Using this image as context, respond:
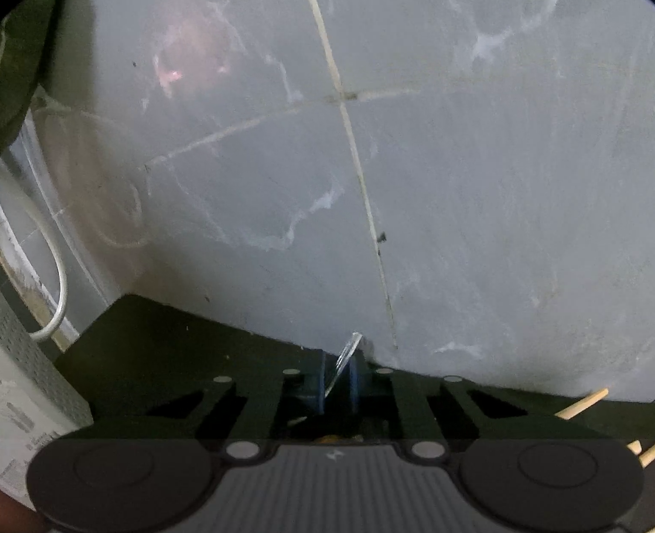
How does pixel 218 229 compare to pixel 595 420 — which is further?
pixel 218 229

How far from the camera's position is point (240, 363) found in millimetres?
220

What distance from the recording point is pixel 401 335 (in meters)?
0.16

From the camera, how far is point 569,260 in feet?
0.32

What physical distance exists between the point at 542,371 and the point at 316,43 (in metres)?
0.18

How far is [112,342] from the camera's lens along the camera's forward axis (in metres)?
0.29

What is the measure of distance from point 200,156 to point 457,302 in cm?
14.8

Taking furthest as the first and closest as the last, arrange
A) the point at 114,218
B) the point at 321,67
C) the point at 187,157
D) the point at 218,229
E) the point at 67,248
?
the point at 67,248
the point at 114,218
the point at 218,229
the point at 187,157
the point at 321,67

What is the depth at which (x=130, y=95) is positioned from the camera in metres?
0.15

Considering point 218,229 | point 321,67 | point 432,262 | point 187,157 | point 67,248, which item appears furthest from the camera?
point 67,248

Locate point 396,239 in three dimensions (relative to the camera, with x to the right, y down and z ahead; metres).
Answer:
(0.028, -0.011, 0.132)

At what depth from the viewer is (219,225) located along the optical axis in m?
0.18

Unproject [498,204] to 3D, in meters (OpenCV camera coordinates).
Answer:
(0.060, -0.022, 0.101)

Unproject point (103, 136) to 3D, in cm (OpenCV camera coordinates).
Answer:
(-17.6, -10.2, 19.3)

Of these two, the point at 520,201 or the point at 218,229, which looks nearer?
the point at 520,201

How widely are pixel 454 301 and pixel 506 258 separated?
33 millimetres

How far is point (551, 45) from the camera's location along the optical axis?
0.200 feet

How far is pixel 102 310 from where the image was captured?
0.54 meters

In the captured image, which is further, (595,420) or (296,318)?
(296,318)

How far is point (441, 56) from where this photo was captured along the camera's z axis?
0.267 ft

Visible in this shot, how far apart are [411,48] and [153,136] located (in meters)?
0.16

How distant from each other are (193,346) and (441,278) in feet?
0.68

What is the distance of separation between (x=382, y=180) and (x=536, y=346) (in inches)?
4.07
